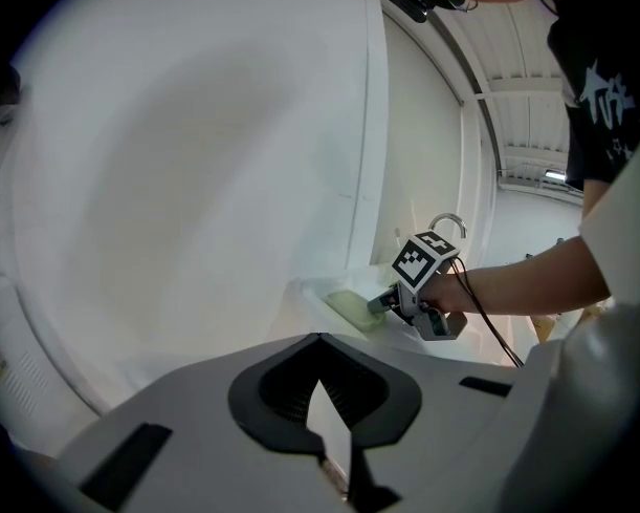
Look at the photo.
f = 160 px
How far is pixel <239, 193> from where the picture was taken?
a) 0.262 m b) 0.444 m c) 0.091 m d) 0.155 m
a)
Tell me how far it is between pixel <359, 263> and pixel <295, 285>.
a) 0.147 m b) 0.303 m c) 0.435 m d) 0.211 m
d)
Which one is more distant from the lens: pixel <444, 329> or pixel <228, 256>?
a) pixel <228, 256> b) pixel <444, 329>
a)
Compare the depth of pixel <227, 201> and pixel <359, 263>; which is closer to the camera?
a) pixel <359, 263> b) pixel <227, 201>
b)
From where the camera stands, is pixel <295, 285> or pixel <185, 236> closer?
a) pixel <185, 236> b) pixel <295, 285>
a)
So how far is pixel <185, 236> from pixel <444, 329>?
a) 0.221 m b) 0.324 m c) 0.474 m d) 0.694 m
c)
